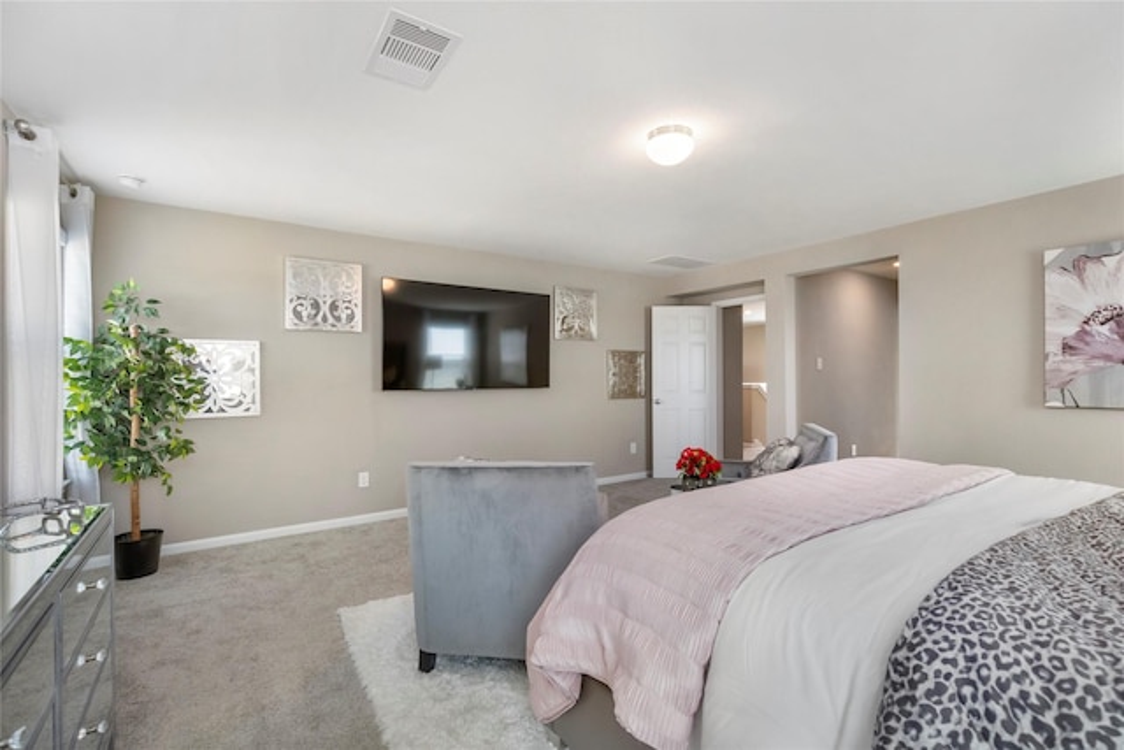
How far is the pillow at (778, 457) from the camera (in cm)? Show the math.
Endpoints: (751, 462), (800, 450)
True span ≈ 33.2 cm
Apparent span = √((800 - 751)² + (462 - 450)²) = 50 px
Focal length ≈ 510 px
Depth = focal length × true span / apparent span = 510 × 33.2 / 50 = 338.6 cm
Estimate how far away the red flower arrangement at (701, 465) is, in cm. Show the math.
Endpoints: (675, 464), (721, 464)
True span ≈ 30.3 cm
Apparent span = 721 - 675 = 46 px
Depth = focal length × true span / apparent span = 510 × 30.3 / 46 = 335.9 cm
